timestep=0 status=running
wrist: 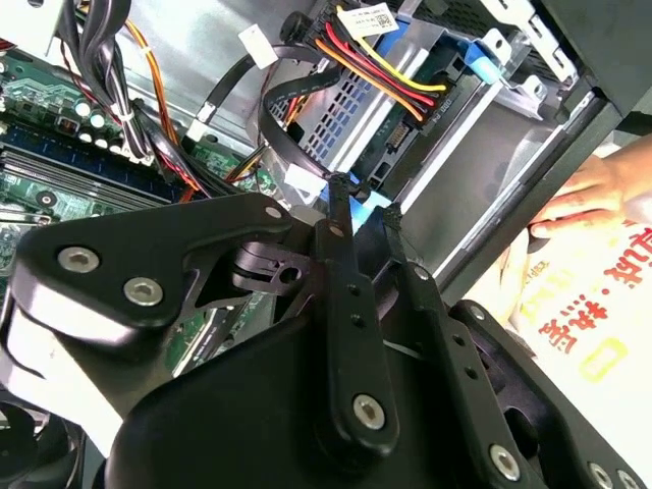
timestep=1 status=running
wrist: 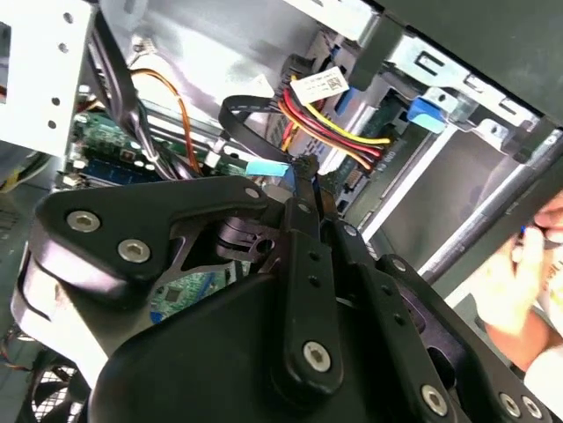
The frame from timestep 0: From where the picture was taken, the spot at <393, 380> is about 3.2 inches away.
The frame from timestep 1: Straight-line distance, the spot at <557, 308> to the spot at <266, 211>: 25.3 inches.
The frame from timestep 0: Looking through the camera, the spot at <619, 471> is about 3.1 inches away.
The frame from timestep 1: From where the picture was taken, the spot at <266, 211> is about 4.6 inches away.
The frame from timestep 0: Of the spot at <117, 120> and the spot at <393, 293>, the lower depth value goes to the spot at <393, 293>.
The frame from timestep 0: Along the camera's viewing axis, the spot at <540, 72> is 7.2 inches out.
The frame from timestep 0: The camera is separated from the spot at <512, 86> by 7.2 inches.
